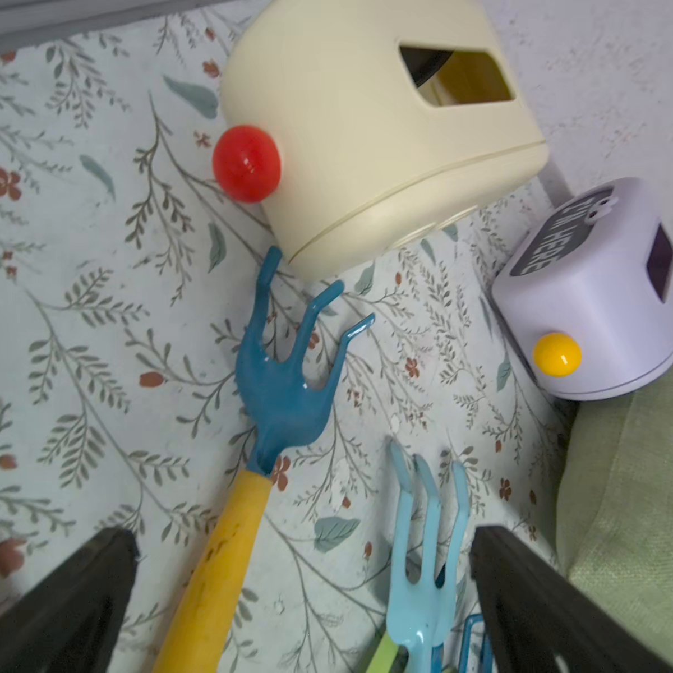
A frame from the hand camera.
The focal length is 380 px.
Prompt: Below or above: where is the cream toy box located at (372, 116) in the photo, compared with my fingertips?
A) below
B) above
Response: B

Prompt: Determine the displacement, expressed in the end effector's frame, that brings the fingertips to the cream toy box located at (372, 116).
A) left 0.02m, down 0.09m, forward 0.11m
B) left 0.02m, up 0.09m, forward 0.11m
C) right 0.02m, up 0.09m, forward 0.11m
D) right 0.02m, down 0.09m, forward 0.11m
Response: C

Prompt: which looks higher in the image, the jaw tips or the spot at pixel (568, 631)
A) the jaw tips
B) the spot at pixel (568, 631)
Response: A

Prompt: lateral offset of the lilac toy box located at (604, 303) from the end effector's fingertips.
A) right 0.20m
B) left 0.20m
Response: A

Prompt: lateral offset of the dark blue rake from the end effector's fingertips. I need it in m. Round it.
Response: left 0.02m

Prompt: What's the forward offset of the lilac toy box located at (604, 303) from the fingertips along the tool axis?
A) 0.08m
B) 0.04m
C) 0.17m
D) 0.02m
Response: C

